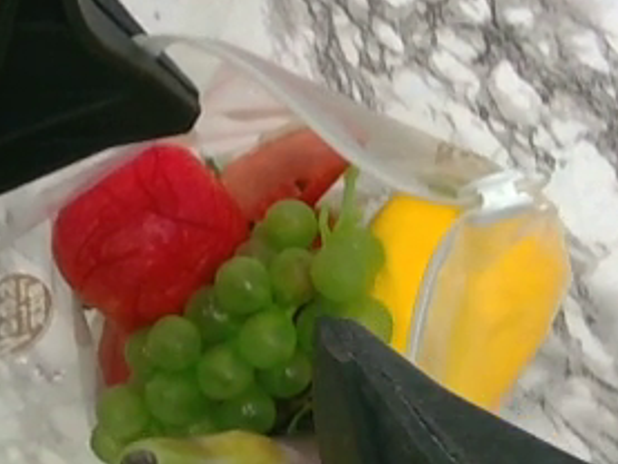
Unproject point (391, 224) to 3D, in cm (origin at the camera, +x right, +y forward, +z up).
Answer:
(2.6, 29.2, 0.3)

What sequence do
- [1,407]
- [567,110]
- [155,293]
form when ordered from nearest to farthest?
[155,293] < [1,407] < [567,110]

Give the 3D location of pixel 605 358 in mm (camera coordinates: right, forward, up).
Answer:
(141, 444, -61)

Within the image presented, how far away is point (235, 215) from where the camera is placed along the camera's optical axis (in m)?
0.315

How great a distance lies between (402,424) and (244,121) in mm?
251

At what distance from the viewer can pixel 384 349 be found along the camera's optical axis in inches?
4.95

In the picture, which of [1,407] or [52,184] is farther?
[1,407]

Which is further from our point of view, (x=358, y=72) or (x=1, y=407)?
(x=358, y=72)

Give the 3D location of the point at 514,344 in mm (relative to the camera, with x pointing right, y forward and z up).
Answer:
(66, 296, -37)

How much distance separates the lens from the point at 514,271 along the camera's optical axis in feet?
0.963

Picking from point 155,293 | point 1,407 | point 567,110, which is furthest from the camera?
point 567,110

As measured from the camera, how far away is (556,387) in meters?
0.440

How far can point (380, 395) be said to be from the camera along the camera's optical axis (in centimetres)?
10.5

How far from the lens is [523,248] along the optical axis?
0.969 feet

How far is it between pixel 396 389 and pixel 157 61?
157mm

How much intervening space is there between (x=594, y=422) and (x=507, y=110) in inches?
6.54

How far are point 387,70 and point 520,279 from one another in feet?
0.749

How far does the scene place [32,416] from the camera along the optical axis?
0.438 meters

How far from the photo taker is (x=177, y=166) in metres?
0.300

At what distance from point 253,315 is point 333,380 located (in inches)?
6.36

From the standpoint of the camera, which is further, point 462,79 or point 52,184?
point 462,79

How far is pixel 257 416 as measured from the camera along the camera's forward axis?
0.955 ft

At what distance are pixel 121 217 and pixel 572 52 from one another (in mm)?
305
